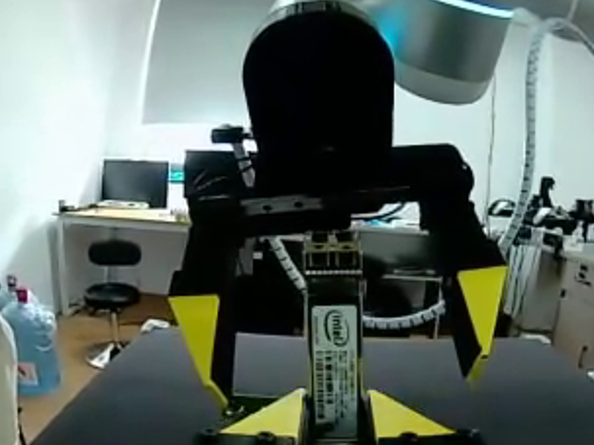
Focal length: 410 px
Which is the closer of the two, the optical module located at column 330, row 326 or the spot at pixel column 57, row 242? The optical module located at column 330, row 326.
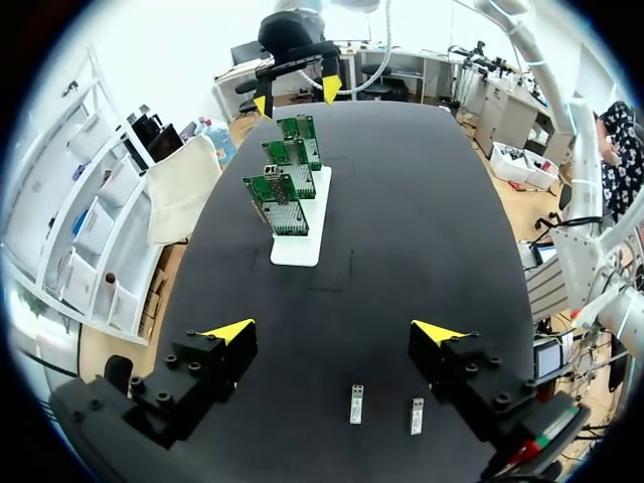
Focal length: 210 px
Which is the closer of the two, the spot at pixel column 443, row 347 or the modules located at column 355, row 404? The spot at pixel column 443, row 347.
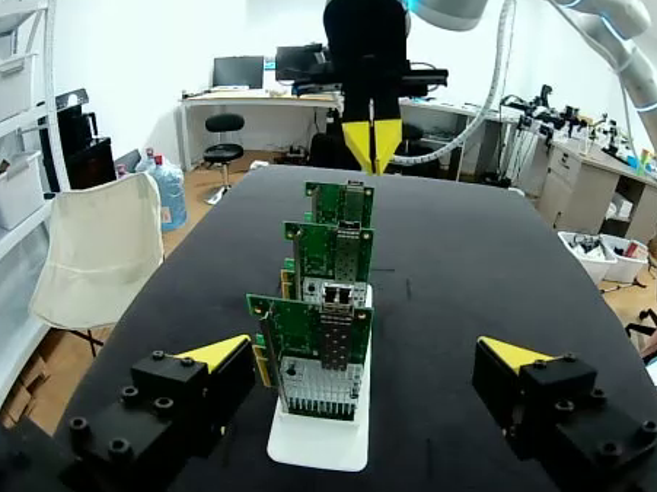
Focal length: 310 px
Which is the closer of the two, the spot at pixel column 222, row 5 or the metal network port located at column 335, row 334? The metal network port located at column 335, row 334.
